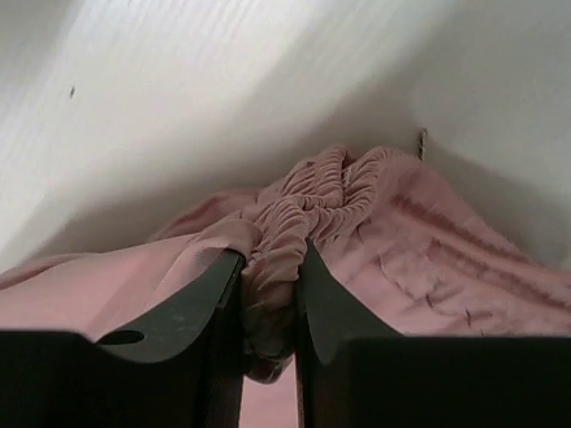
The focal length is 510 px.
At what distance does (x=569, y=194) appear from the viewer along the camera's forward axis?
217 millimetres

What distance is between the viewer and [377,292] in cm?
24.2

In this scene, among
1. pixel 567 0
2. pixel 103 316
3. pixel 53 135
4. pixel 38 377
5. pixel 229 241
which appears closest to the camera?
pixel 38 377

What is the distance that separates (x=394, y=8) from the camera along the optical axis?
180 millimetres

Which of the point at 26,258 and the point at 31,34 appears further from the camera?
the point at 26,258

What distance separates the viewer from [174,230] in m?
0.251

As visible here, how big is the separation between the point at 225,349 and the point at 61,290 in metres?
0.218

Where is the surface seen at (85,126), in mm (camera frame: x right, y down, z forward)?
(-92, -40, 233)

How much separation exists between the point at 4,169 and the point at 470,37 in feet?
0.744

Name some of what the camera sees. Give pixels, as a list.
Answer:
- gathered waistband (307, 210)

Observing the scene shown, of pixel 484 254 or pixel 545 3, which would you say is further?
pixel 484 254

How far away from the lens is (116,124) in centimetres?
22.9

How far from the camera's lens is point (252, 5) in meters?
0.187

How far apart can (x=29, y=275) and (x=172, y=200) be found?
0.097m

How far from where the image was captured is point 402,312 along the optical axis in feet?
0.814

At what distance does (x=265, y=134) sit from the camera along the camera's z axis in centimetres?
22.1

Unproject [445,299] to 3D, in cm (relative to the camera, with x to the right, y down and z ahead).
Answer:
(7.5, 4.0, 24.1)

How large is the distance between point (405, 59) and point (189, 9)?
8.5cm
